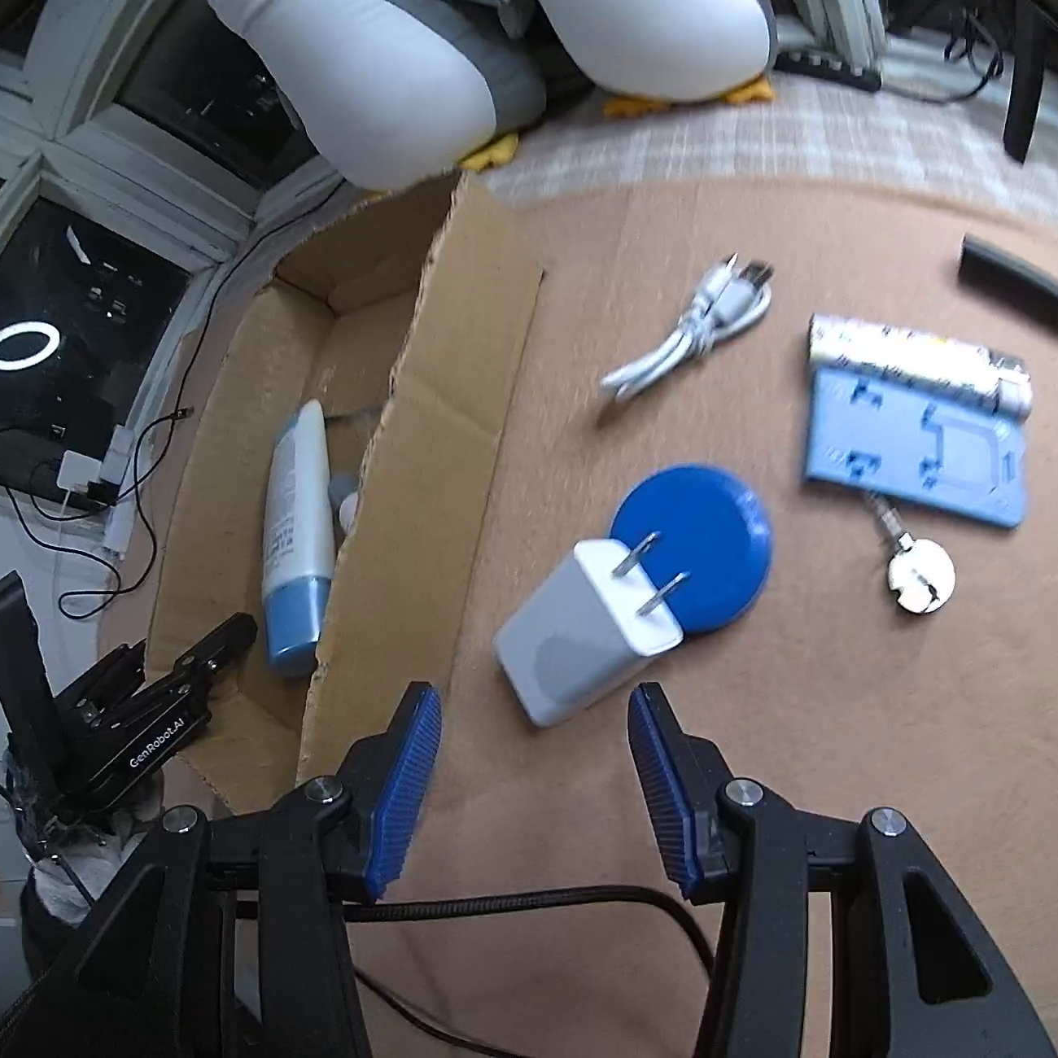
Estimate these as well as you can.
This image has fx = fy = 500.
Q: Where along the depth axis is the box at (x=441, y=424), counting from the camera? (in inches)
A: Around 6.1 inches.
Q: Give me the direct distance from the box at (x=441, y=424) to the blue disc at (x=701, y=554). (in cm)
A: I get 9.0 centimeters.
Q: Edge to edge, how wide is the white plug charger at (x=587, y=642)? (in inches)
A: The white plug charger at (x=587, y=642): about 1.4 inches.
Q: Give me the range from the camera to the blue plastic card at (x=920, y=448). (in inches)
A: The camera is 4.5 inches from the blue plastic card at (x=920, y=448).
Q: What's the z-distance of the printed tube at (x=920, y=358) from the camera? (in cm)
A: About 11.2 centimeters.
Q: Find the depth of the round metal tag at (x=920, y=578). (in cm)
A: Somewhere near 11.1 centimeters.
